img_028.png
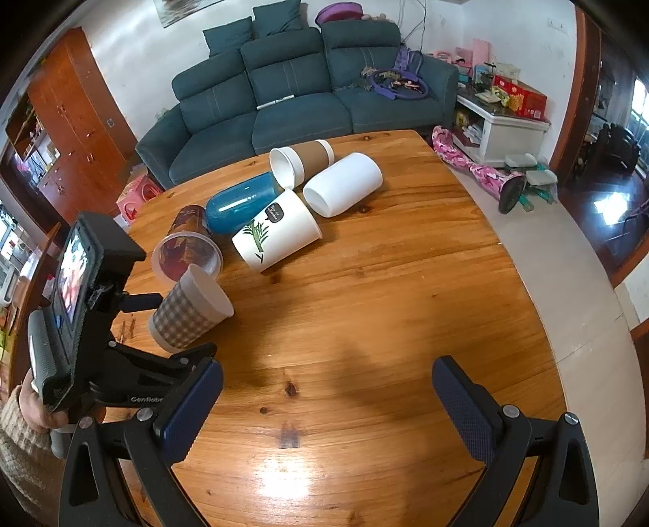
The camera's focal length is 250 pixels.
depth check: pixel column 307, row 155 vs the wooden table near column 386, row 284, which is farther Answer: Pixel column 307, row 155, by depth.
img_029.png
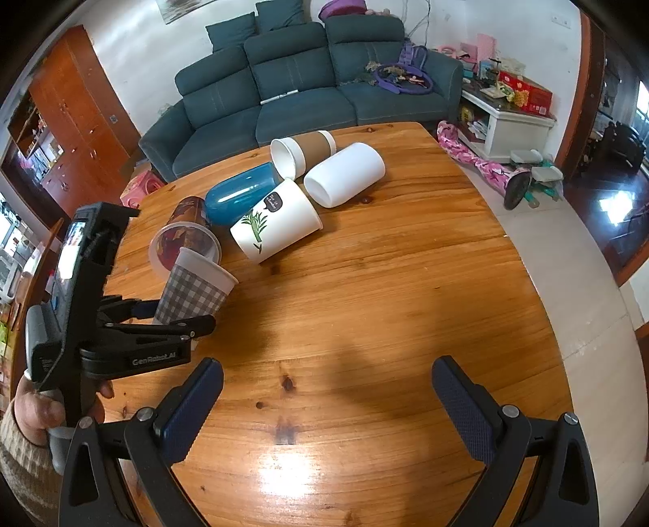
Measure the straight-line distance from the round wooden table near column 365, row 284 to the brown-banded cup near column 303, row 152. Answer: About 0.203m apart.
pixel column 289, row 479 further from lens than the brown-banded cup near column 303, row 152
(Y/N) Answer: N
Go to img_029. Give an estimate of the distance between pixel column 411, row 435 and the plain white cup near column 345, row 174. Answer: Estimated: 0.273m.
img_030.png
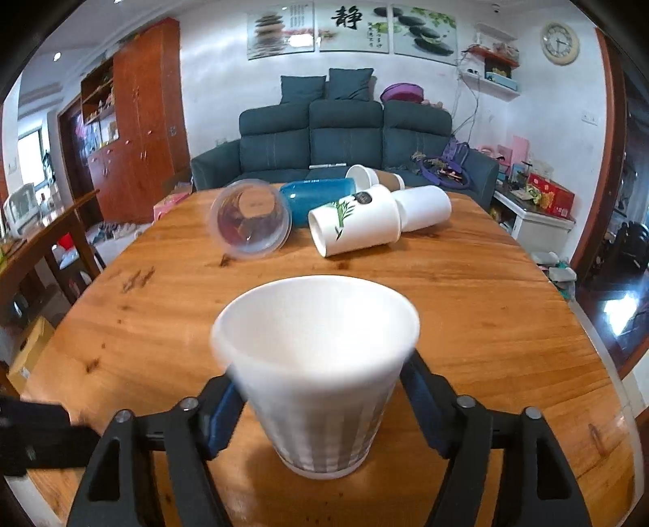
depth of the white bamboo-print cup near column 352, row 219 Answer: 0.239m, roughly.
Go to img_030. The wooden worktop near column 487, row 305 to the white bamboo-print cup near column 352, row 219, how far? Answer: approx 0.157m
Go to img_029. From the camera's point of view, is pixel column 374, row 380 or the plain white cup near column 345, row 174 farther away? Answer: Farther: the plain white cup near column 345, row 174
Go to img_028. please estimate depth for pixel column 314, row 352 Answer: It's roughly 0.231m from the lens.
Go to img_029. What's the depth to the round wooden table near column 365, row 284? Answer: Maybe 0.245m.
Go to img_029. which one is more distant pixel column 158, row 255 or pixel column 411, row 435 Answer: Farther: pixel column 158, row 255
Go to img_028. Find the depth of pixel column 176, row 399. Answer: Its depth is about 0.073m.
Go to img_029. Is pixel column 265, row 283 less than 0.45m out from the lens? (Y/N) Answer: Y
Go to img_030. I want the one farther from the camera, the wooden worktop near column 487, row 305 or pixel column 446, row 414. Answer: That's the wooden worktop near column 487, row 305.
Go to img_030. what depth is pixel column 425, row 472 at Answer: The camera is 0.105m from pixel column 425, row 472.
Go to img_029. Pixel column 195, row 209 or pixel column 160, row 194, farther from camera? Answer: Pixel column 160, row 194 is farther.
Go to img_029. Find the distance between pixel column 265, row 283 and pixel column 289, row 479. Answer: Around 0.198m, point to point.
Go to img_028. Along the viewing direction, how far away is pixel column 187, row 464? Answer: 0.182m.
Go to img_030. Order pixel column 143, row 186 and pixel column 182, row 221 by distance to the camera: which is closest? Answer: Pixel column 182, row 221 is nearer.
